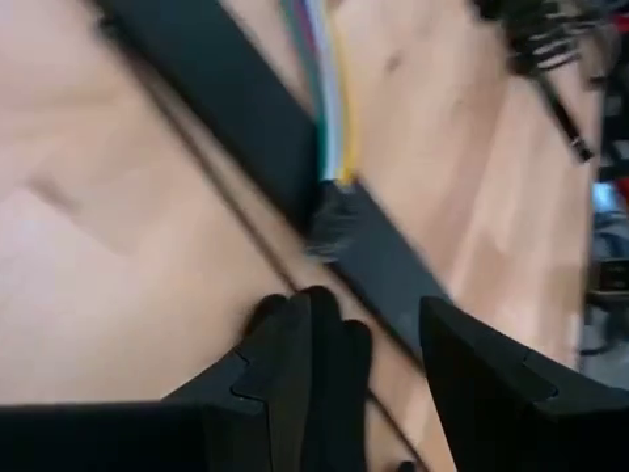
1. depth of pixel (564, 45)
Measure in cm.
about 40.0 centimetres
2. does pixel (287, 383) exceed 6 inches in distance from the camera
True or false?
false
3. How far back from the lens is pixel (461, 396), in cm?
about 7.8 centimetres
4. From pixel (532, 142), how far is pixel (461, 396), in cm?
about 38.9 centimetres
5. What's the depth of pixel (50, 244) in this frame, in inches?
about 5.2 inches
